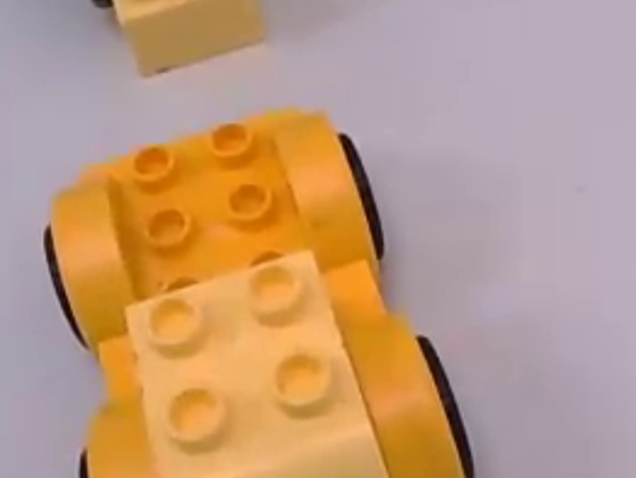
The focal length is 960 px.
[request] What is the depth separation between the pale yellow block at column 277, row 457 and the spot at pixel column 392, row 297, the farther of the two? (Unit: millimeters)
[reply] 56 mm.
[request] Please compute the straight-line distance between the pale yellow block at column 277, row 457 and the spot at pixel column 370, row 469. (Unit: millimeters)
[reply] 13 mm.
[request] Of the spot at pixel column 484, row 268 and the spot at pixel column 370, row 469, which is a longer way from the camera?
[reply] The spot at pixel column 484, row 268.
